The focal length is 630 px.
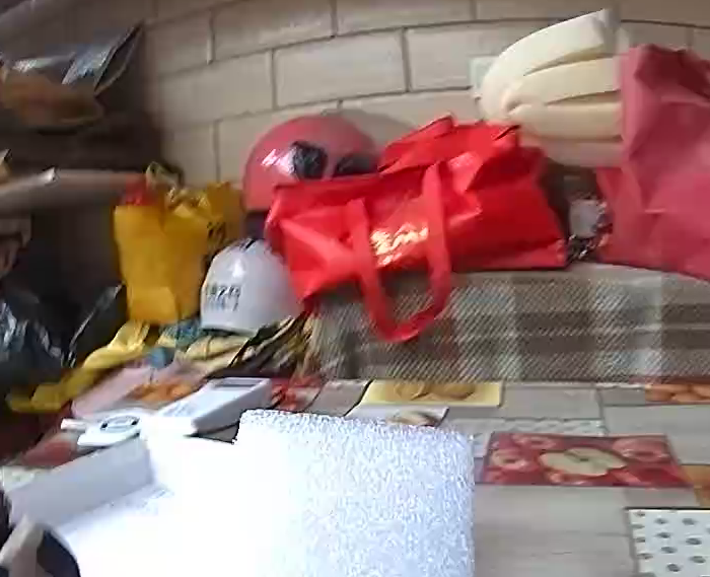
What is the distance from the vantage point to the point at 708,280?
0.698 metres

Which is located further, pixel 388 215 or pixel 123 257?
pixel 123 257

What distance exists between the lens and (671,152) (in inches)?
28.77

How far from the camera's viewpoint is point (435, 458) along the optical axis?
127 millimetres

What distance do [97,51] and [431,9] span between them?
69.0cm

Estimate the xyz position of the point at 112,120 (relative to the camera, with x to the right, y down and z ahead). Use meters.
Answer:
(-0.481, -0.368, 1.189)

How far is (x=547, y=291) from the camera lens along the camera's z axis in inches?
31.22

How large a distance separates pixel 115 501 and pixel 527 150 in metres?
0.721

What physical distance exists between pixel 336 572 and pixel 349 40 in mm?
1225

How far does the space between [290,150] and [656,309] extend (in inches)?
23.72

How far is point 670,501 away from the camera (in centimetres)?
37.6

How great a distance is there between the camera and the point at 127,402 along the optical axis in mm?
744

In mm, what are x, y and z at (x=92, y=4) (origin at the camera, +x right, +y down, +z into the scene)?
(-622, -752, 1362)

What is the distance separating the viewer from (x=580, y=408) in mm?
596

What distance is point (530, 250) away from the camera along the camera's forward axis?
2.721ft

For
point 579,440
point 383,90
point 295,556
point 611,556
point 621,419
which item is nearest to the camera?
point 295,556

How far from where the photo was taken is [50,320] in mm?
1085

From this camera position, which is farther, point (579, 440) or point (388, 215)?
point (388, 215)

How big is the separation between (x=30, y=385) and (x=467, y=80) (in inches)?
39.38

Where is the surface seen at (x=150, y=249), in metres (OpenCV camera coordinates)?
(-0.348, -0.077, 1.045)

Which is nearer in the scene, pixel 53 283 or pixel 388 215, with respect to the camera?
pixel 388 215

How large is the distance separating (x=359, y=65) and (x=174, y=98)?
416 millimetres

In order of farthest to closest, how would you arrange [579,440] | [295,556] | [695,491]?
[579,440], [695,491], [295,556]
